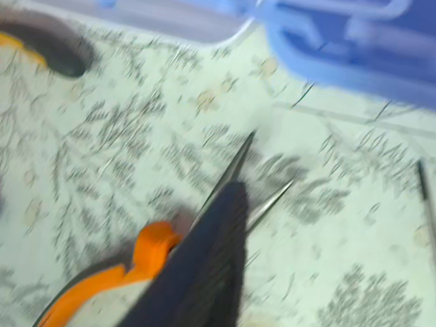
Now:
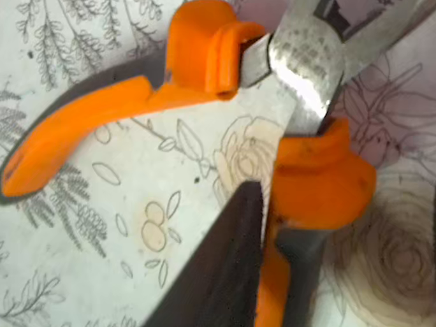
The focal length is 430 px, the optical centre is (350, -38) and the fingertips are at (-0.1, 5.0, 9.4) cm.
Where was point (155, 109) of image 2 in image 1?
[125, 284]
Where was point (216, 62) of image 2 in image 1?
[155, 259]
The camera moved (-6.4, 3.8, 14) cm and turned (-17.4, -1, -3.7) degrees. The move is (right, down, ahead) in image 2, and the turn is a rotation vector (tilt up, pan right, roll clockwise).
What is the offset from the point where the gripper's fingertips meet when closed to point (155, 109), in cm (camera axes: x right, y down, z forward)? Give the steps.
Same point in image 1: (125, 284)
Lens distortion: small
Corrected for the turn = (125, 284) rotated by (17.4, 1, 3.7) degrees = (153, 100)
Disparity in y = 100 − 109 = -9 px, too small to triangulate
Depth ≈ 11.0 cm
Right of the camera ≈ -5.0 cm
Down from the camera ≈ 3.5 cm
Offset = (right, down, depth) − fingertips = (-5.0, 3.5, 11.0) − (-0.1, 5.0, 9.4) = (-4.9, -1.5, 1.6) cm
If I closed now, would that point be between the fingertips? no
